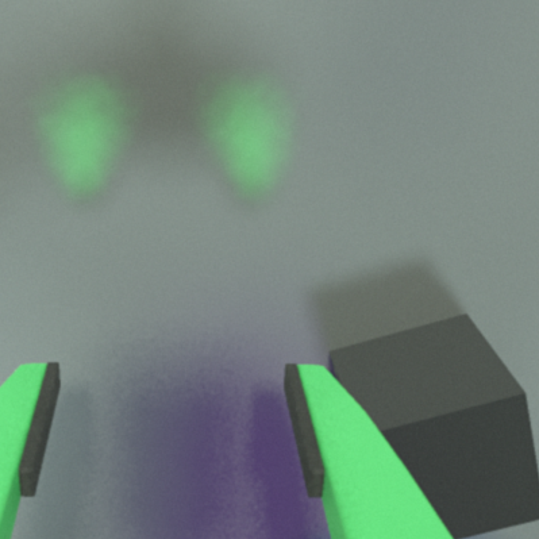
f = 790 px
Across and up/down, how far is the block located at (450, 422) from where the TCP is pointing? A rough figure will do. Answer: right 0.06 m, down 0.02 m
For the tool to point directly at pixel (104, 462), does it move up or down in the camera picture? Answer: down
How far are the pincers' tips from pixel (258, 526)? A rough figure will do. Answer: about 0.09 m
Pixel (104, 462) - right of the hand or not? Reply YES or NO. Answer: NO
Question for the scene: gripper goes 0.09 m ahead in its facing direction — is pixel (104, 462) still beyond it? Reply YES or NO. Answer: NO
